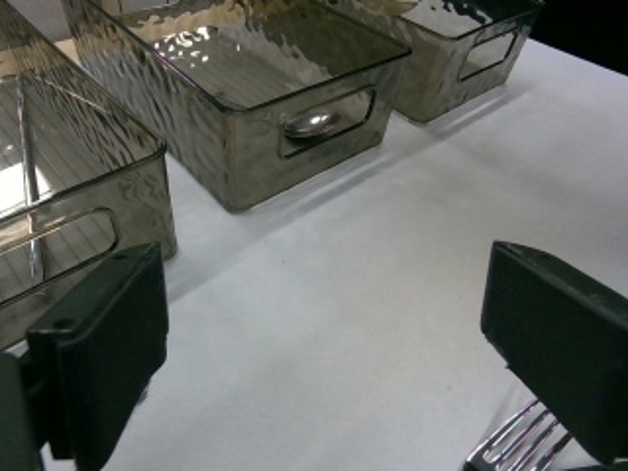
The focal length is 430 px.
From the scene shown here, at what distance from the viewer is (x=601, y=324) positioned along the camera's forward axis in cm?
6.9

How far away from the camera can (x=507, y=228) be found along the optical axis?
29.8cm

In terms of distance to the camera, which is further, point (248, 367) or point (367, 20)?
point (367, 20)

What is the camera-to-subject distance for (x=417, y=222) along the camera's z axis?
0.291 m

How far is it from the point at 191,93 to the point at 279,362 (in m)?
0.157

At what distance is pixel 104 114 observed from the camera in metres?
0.236

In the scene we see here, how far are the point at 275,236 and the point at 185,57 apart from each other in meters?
0.243

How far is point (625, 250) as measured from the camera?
297 mm

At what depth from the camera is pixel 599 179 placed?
35.1 centimetres

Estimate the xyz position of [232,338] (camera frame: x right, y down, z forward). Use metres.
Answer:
(-0.042, 0.053, 0.216)

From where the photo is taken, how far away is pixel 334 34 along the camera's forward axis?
13.32 inches

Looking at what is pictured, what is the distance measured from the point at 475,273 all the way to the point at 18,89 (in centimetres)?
37.7

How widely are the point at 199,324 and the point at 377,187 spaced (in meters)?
0.162

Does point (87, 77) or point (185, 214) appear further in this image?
point (185, 214)

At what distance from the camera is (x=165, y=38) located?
429mm

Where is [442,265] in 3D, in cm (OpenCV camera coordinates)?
(7.9, 1.9, 26.8)

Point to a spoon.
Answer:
(311,122)

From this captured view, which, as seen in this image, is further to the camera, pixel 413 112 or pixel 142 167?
pixel 413 112
